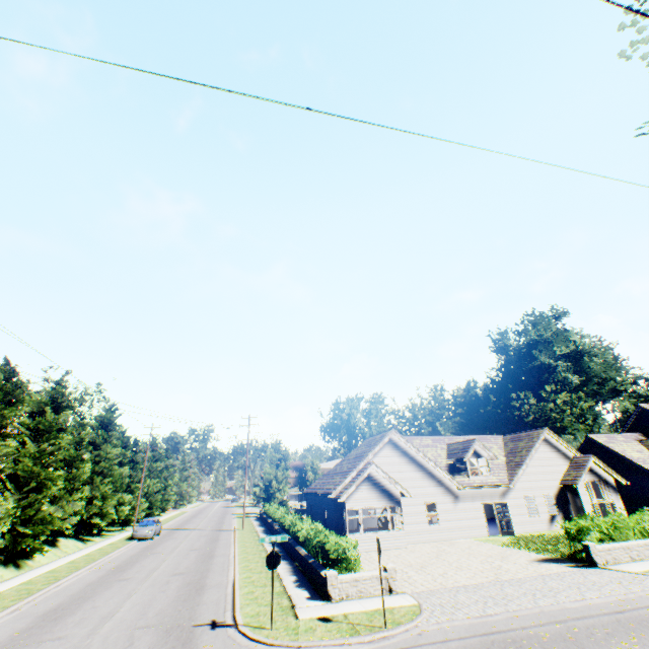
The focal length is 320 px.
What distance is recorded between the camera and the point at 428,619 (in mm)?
10570

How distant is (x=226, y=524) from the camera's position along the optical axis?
1578 inches

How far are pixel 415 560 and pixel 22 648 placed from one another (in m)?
17.0

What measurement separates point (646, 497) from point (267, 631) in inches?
1580

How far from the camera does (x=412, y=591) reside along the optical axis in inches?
521

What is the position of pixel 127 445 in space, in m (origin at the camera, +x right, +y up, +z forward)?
(-23.21, -14.26, 38.19)

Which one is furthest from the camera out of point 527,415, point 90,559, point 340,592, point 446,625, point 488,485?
point 527,415

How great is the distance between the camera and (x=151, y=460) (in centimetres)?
5103

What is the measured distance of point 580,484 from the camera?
2702cm

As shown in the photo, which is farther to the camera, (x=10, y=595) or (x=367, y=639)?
(x=10, y=595)

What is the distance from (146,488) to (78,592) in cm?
3575

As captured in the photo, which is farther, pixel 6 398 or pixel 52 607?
pixel 6 398

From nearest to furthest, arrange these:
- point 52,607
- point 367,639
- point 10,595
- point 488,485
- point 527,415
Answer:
point 367,639 < point 52,607 < point 10,595 < point 488,485 < point 527,415

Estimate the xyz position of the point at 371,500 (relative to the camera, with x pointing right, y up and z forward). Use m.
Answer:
(3.28, -12.25, 22.59)

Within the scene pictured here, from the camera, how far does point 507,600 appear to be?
38.3 feet

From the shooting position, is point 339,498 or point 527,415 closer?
point 339,498

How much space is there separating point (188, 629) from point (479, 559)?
49.8 feet

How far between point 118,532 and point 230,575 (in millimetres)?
29011

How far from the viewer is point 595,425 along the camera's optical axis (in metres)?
65.2

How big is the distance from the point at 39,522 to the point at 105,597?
10749mm

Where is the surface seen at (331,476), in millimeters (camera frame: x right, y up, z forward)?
(570, -13118, 28078)

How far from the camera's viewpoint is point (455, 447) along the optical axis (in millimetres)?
29031

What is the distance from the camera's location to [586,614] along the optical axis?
1040 cm
